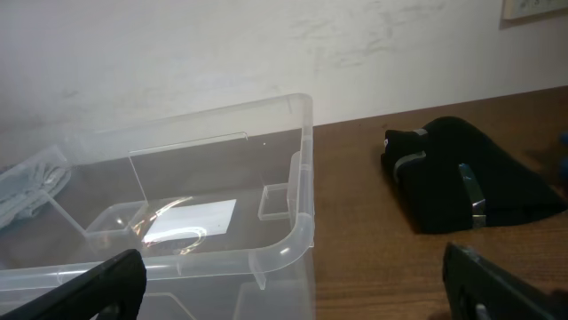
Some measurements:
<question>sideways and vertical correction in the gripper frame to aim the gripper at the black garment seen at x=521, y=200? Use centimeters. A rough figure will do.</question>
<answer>It's 24 cm right and 9 cm down in the gripper's frame.</answer>
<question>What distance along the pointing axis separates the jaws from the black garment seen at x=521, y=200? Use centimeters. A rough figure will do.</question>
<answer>Around 17 cm to go.</answer>
